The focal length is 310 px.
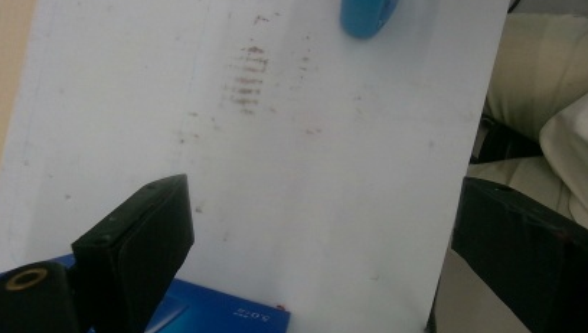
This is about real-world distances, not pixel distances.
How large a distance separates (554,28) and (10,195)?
0.714 metres

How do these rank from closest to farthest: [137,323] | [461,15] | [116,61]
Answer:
[137,323] → [461,15] → [116,61]

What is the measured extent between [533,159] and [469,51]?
0.777 ft

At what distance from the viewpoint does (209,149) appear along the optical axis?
1.100ft

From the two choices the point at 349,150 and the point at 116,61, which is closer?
the point at 349,150

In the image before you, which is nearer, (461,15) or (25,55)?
(461,15)

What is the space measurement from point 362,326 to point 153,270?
29.4 centimetres

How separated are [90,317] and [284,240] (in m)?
0.269

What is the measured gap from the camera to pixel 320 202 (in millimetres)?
321

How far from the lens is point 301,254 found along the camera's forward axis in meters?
0.322

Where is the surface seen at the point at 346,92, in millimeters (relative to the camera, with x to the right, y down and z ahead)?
(54, -75, 322)

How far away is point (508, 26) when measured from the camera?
444 mm

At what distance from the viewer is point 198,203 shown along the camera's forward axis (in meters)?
0.335

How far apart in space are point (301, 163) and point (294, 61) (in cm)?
10.7

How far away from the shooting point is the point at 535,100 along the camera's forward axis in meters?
0.430

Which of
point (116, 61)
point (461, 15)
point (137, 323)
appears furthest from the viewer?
point (116, 61)

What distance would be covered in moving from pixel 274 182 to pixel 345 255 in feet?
0.341

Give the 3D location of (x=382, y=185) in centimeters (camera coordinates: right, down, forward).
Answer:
(8.9, 1.9, 31.5)

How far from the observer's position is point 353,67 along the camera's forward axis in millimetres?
322

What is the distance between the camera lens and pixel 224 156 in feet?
1.093

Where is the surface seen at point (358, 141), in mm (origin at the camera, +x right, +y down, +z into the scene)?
(65, -25, 319)

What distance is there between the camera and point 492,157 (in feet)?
1.775
